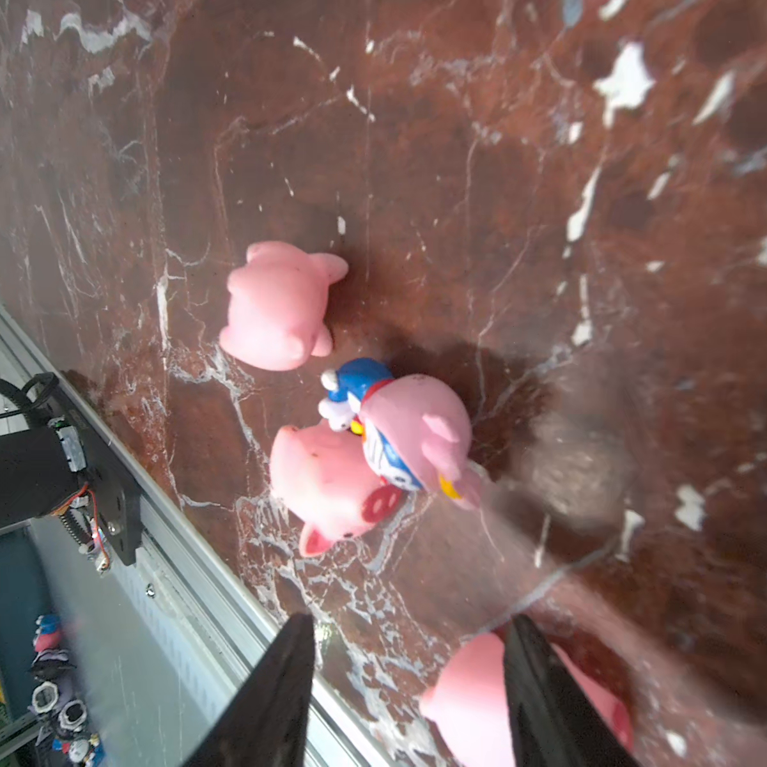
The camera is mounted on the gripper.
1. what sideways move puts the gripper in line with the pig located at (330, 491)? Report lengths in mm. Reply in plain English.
Taken left-right from the claw, the pig located at (330, 491) is located 19 mm left.
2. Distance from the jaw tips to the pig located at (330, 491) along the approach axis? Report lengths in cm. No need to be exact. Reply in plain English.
Projected onto the approach axis, the distance from the fingertips to the pig located at (330, 491) comes to 3 cm.
